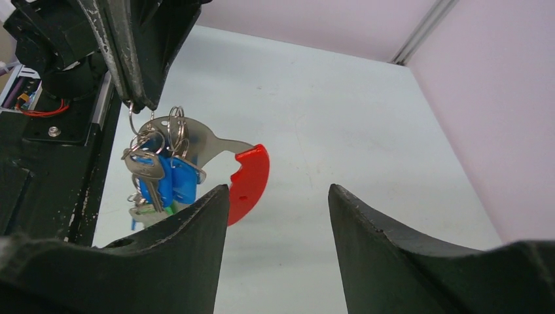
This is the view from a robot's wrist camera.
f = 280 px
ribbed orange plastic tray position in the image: can't see any ribbed orange plastic tray
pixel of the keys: (150,170)
